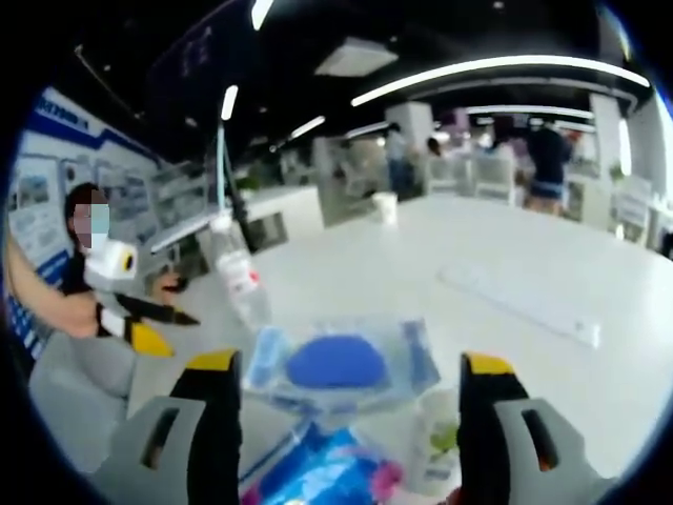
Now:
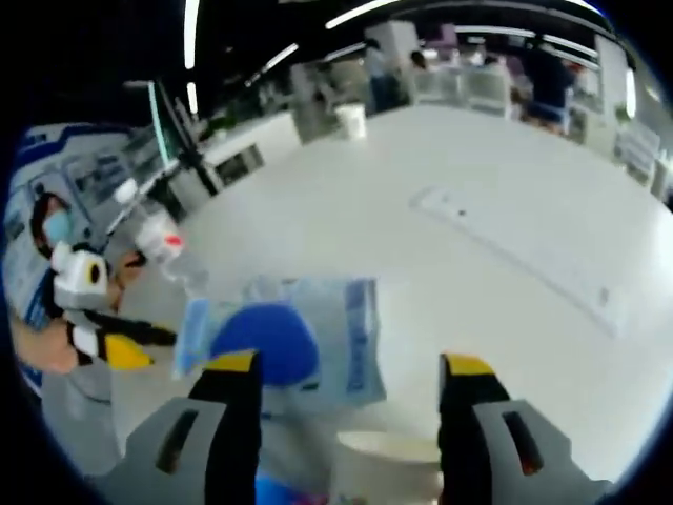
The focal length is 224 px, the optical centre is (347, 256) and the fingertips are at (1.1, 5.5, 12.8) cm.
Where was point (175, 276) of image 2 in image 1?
[245, 307]
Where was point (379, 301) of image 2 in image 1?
[428, 334]
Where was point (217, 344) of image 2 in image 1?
[291, 362]
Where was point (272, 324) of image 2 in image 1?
[346, 348]
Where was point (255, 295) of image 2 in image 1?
[327, 327]
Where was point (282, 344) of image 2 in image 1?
[355, 362]
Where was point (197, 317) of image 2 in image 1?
[271, 340]
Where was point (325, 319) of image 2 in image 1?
[389, 345]
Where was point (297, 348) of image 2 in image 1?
[368, 364]
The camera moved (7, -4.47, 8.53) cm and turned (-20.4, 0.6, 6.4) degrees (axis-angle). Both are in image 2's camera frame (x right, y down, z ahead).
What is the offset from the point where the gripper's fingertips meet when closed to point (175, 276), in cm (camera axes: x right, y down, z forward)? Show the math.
Same point in image 1: (245, 307)
Lens distortion: too large to triangulate
Estimated depth ≈ 23.0 cm
Right of the camera ≈ -22.7 cm
Down from the camera ≈ 2.6 cm
Offset = (right, down, depth) - fingertips = (-22.7, 2.6, 23.0) - (1.1, 5.5, 12.8) = (-23.8, -2.9, 10.2) cm
Between the fingers? no
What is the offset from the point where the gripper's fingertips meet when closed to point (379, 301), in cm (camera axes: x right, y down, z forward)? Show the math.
Same point in image 1: (428, 334)
Lens distortion: too large to triangulate
Estimated depth ≈ 18.7 cm
Right of the camera = (x - centre x) · depth / focal length = (379 - 347) · 18.7 / 224 = 2.7 cm
Down from the camera = (y - centre y) · depth / focal length = (301 - 256) · 18.7 / 224 = 3.8 cm
Offset = (right, down, depth) - fingertips = (2.7, 3.8, 18.7) - (1.1, 5.5, 12.8) = (1.6, -1.7, 5.9) cm
Between the fingers? no
